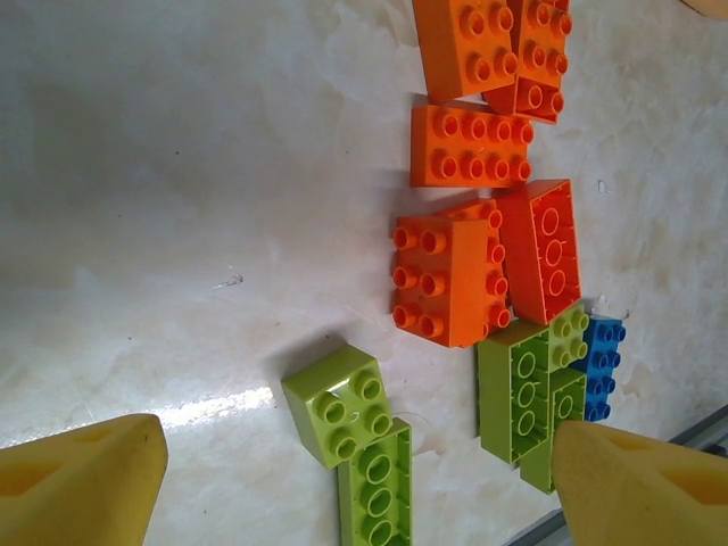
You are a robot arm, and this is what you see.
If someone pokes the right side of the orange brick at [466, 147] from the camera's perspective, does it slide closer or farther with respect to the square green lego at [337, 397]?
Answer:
closer
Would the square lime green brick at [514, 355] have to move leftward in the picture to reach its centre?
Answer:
yes
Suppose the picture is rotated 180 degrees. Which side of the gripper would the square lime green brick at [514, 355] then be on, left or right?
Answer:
left
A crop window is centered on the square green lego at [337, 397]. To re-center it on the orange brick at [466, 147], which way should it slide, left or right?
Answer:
right
